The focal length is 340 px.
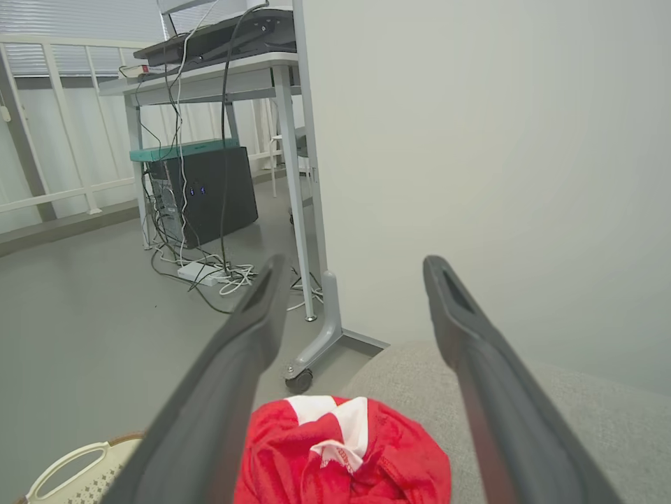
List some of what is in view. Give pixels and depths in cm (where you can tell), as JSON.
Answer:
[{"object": "castor", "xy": [302, 379], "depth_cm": 88.4}, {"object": "pale perforated basket", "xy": [68, 469]}, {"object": "garment", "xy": [340, 455], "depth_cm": 26.2}, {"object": "dark computer case", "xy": [200, 192], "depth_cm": 180.9}]

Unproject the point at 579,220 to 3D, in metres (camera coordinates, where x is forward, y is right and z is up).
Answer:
(0.513, 0.394, 0.050)

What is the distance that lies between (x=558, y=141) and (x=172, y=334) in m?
1.21

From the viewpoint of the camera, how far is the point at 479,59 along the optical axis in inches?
20.46

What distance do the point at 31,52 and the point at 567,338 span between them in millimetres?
2927

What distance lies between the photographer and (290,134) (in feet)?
2.99

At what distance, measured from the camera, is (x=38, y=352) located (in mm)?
1185

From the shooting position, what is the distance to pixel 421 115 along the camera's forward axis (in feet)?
2.00

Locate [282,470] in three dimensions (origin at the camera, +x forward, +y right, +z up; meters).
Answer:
(0.243, -0.037, -0.152)

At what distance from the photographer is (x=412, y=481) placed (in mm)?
236

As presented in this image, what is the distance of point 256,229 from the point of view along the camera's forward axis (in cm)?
202.9

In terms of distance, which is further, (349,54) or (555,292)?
(349,54)

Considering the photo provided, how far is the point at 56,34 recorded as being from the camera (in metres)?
2.05

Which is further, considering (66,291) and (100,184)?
(100,184)

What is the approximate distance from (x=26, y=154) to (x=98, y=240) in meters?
0.66

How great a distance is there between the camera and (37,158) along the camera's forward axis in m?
2.19

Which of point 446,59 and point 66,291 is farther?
point 66,291

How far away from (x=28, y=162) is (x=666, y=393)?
302.8 cm
